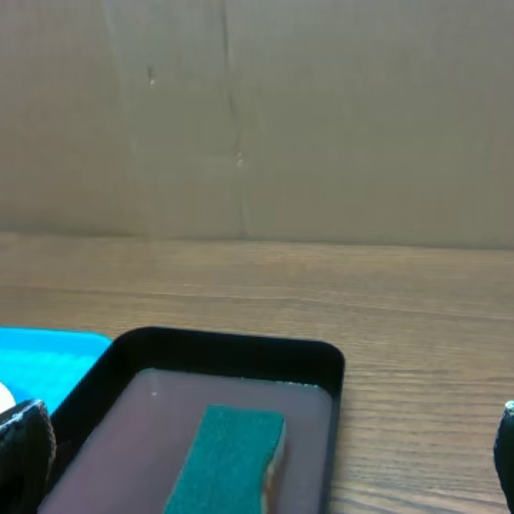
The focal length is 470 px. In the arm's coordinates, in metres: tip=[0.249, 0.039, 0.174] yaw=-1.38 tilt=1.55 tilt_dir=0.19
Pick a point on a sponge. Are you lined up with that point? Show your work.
Sponge: pixel (223, 484)
Where the gripper would land if lowered straight down: below the image
Gap right in the image ≈ -0.034 m
Gap up in the image ≈ 0.106 m
Image right, in the arm's axes = (cos(yaw), sin(yaw)) = (cos(-1.38), sin(-1.38)) = (0.190, -0.982)
Image up, in the arm's axes = (-sin(yaw), cos(yaw)) = (0.982, 0.190)
Move = gap right × image right + gap up × image up = -0.034 × (0.190, -0.982) + 0.106 × (0.982, 0.190) = (0.098, 0.054) m
Target = tip + move = (0.249, 0.039) + (0.098, 0.054) = (0.347, 0.093) m
Length of the move = √(0.098² + 0.054²) = 0.112 m
Lined up (within 0.02 m)? 0.112 ≥ 0.02, so no
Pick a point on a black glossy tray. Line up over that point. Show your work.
Black glossy tray: pixel (166, 371)
Where the gripper would land if lowered straight down: below the image
Gap right in the image ≈ -0.098 m
Gap up in the image ≈ 0.240 m
Image right, in the arm's axes = (cos(yaw), sin(yaw)) = (cos(-1.38), sin(-1.38)) = (0.190, -0.982)
Image up, in the arm's axes = (-sin(yaw), cos(yaw)) = (0.982, 0.190)
Move = gap right × image right + gap up × image up = -0.098 × (0.190, -0.982) + 0.240 × (0.982, 0.190) = (0.217, 0.142) m
Target = tip + move = (0.249, 0.039) + (0.217, 0.142) = (0.466, 0.181) m
Length of the move = √(0.217² + 0.142²) = 0.259 m
Lined up already (within 0.02 m)? 0.259 ≥ 0.02, so no
